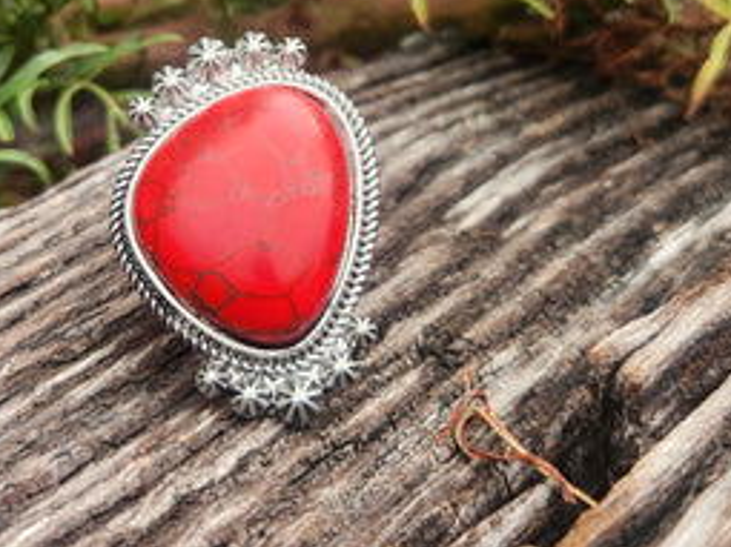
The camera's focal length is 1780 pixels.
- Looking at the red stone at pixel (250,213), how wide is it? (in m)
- A grasp on the red stone at pixel (250,213) requires a jaw opening of about 0.020 metres.
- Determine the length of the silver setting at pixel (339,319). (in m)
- The physical length of the silver setting at pixel (339,319) comes to roughly 0.037 metres.
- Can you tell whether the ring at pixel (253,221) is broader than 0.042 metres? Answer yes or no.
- no
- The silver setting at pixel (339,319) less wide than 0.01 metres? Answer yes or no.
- no
